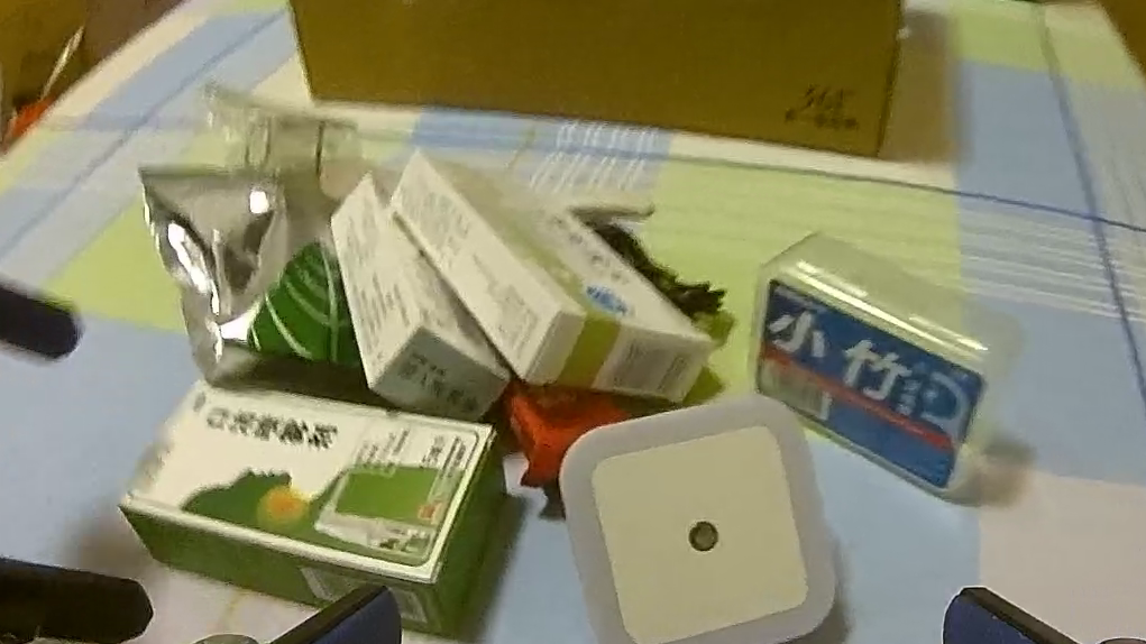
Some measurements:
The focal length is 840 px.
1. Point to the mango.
can't see any mango
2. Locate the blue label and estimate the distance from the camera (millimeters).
<877, 380>, 252 millimetres
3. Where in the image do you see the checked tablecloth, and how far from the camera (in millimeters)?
<1067, 313>, 329 millimetres
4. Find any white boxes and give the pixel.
<495, 279>
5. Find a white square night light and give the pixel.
<703, 537>
